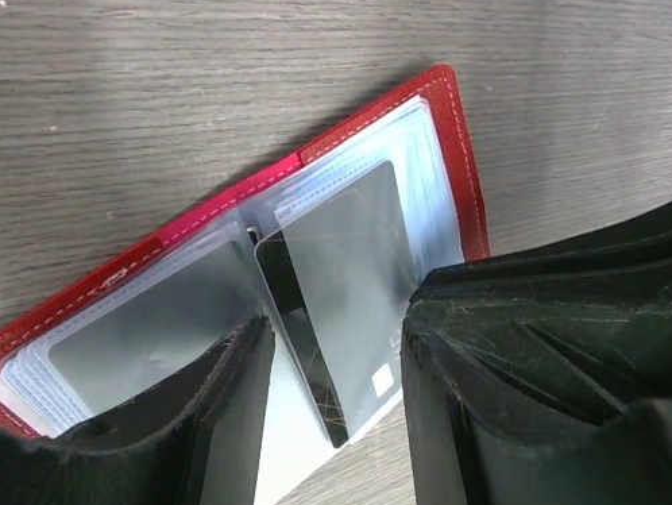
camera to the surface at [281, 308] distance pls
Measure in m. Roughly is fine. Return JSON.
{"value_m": 0.16}
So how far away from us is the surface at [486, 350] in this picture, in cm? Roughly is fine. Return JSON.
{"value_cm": 17}
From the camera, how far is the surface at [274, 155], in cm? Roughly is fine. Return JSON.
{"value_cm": 15}
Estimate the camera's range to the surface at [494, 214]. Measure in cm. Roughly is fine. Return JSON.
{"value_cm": 21}
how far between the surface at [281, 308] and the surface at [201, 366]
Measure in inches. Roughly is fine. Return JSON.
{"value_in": 2}
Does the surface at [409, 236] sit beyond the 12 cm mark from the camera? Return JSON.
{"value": true}
